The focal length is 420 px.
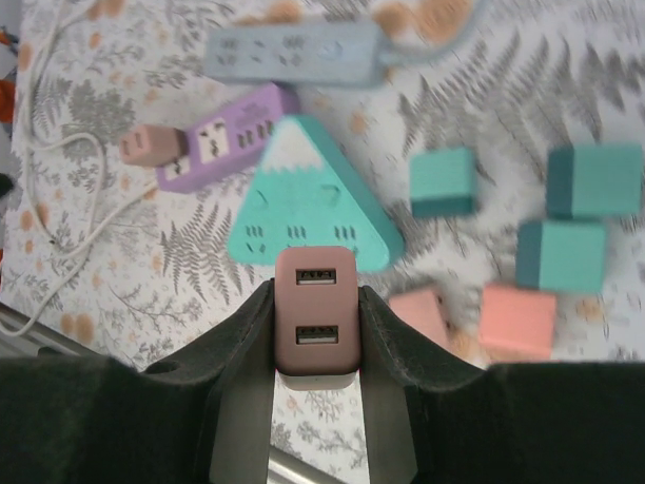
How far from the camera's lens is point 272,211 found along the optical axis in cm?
32.9

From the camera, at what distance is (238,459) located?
0.262ft

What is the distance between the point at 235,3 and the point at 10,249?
1.694 feet

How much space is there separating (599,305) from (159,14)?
1.632 ft

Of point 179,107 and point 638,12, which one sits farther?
point 179,107

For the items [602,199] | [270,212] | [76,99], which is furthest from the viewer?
[76,99]

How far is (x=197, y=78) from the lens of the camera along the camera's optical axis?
1.390 feet

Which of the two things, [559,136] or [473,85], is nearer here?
[559,136]

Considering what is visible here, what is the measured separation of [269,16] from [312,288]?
34.1 centimetres

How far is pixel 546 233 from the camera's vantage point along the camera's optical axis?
0.241m

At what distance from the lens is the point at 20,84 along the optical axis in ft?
2.005

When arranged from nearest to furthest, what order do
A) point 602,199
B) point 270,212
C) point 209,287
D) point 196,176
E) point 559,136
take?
point 602,199 < point 559,136 < point 270,212 < point 196,176 < point 209,287

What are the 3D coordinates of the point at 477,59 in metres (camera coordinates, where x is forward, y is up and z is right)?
(0.286, 0.127, 0.108)

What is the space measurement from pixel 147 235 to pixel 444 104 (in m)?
0.343

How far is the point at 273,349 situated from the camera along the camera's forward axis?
122mm

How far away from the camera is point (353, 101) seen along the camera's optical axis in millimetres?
334

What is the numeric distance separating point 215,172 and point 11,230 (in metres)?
0.453

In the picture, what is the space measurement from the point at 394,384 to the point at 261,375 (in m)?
0.043

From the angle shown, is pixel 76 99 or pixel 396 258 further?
pixel 76 99

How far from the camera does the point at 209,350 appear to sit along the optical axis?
8.5 cm

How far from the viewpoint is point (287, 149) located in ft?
1.021

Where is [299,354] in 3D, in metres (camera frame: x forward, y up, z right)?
(0.118, -0.032, -0.006)

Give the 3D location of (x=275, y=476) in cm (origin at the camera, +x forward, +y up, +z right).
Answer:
(37.6, -21.3, -4.3)
